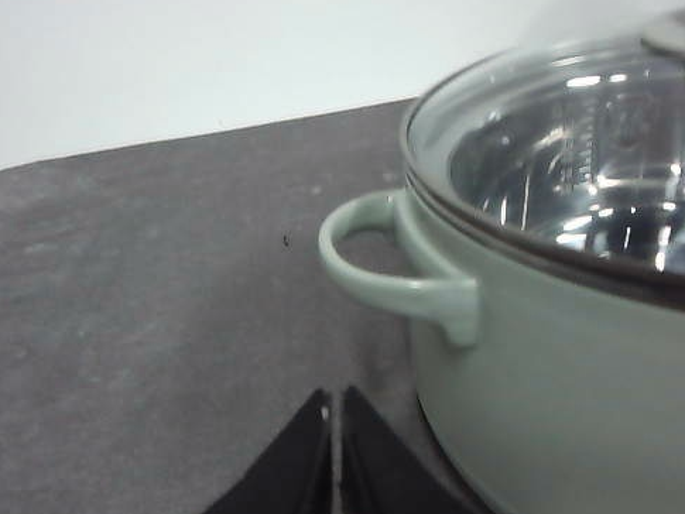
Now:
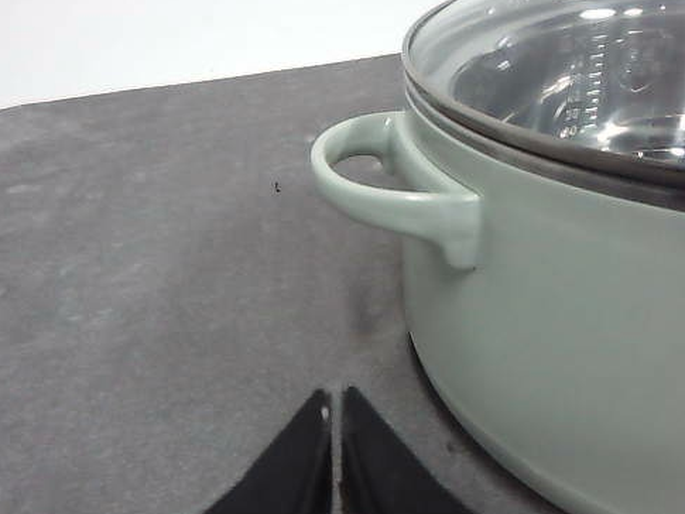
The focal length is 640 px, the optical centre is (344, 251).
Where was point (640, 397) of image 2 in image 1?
[634, 471]
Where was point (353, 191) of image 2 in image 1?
[359, 276]
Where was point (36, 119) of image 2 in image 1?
[50, 175]
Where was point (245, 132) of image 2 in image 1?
[253, 184]
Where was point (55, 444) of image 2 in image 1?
[79, 509]
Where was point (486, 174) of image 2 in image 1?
[481, 261]
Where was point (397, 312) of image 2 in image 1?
[405, 368]
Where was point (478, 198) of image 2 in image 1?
[475, 283]
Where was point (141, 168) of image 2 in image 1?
[154, 224]
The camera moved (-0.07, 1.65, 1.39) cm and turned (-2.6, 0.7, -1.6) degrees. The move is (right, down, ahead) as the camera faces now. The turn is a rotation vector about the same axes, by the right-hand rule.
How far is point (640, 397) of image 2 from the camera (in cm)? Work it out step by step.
In image 1: (634, 471)
Lens distortion: small
Corrected for the turn = (634, 471) rotated by (2.6, -0.7, 1.6) degrees = (615, 446)
Shift in y = 446 - 397 = 49 px
Pixels from centre = 446 - 251 = 195 px
Depth = (focal length × move down - pixels from centre × move ahead) / shift = (640 × 1.65 - 195 × 1.39) / 49 = (1056 - 271.05) / 49 = 784.95 / 49 = 16.0 cm
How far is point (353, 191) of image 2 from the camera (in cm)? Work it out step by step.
In image 1: (359, 276)
Lens distortion: small
Corrected for the turn = (359, 276) rotated by (2.6, -0.7, 1.6) degrees = (351, 247)
Shift in y = 247 - 191 = 56 px
Pixels from centre = 247 - 251 = -4 px
Depth = (focal length × move down - pixels from centre × move ahead) / shift = (640 × 1.65 - (-4) × 1.39) / 56 = (1056 - (-5.56)) / 56 = 1061.56 / 56 = 19.0 cm
